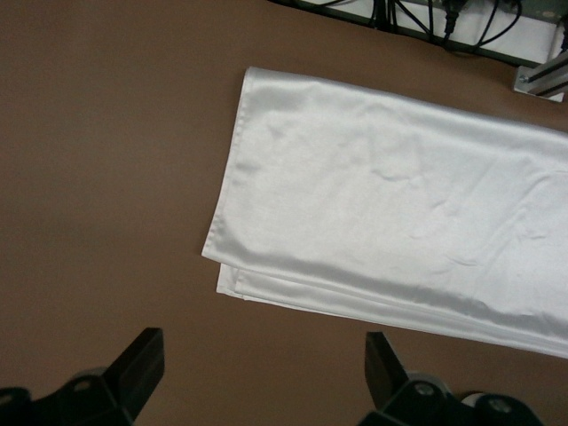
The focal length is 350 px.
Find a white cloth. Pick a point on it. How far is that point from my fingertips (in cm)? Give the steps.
Where the fingertips would meet: pixel (265, 346), depth ≈ 16.4 cm
White cloth: pixel (374, 206), depth ≈ 54.9 cm
Forward = object depth − fingertip depth = 54.9 − 16.4 = 38.5 cm
Right of the fingertips ≈ 15.0 cm
Down from the fingertips ≈ -7.9 cm
Straight-line distance = √(forward² + right² + down²) = √(38.5² + 15.0² + (-7.9)²) = 42.1 cm
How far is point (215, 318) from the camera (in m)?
0.550
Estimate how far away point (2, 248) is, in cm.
54.1
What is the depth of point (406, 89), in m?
0.549
